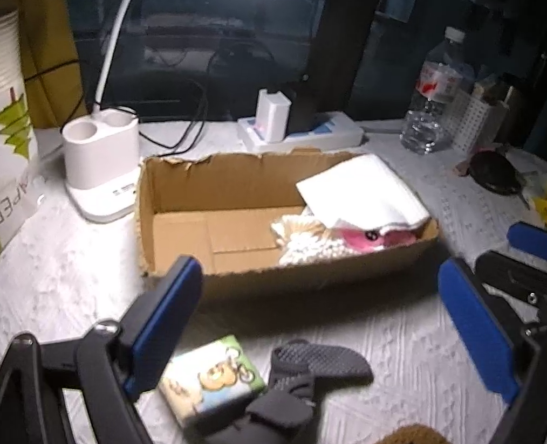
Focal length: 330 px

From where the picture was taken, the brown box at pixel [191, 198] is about 0.325 m away.
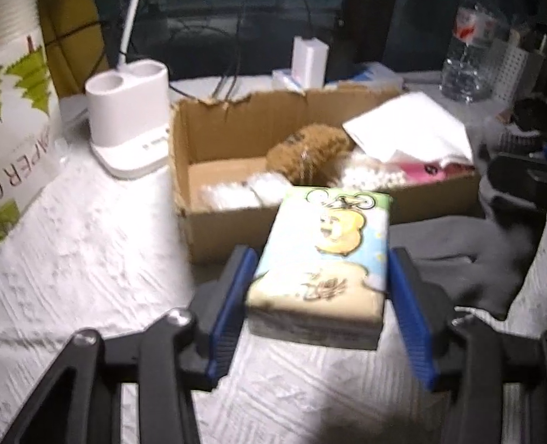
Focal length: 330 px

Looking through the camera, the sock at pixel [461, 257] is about 0.127 m away.
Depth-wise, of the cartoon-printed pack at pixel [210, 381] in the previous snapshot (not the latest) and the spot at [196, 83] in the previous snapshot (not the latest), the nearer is the cartoon-printed pack at pixel [210, 381] in the previous snapshot (not the latest).
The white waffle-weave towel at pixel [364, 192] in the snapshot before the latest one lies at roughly 0.323 m from the camera.
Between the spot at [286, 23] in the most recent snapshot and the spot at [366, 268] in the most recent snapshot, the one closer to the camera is the spot at [366, 268] in the most recent snapshot.
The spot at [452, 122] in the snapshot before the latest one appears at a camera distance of 0.543 m.
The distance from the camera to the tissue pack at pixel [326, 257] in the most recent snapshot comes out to 0.112 m.
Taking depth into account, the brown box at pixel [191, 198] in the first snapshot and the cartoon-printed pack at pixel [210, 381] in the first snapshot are 0.185 m apart.
